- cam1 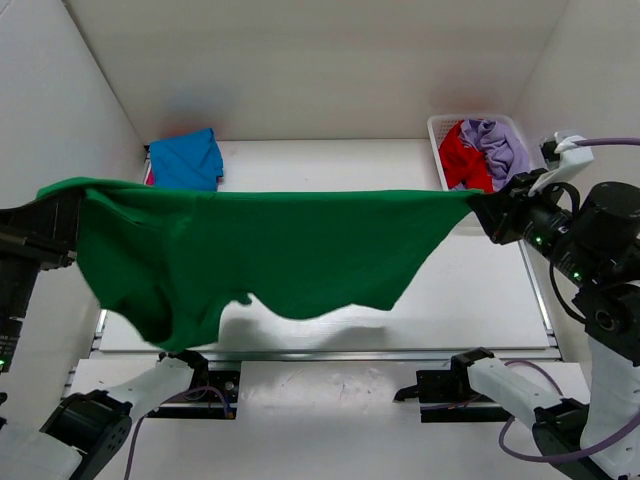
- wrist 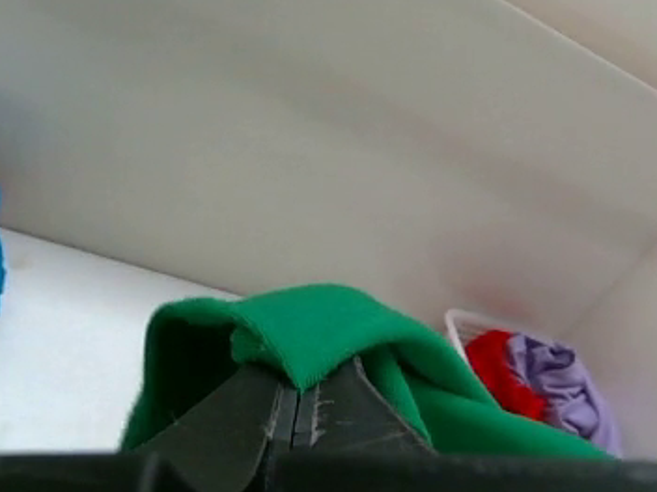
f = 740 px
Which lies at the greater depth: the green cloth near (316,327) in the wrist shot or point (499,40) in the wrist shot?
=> Point (499,40) in the wrist shot, by depth.
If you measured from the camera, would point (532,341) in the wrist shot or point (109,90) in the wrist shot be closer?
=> Point (109,90) in the wrist shot is closer to the camera.
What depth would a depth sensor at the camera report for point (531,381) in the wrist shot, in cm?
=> Its depth is about 110.2 centimetres.
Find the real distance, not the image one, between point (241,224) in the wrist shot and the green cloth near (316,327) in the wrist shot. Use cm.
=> That's roughly 87.9 centimetres.
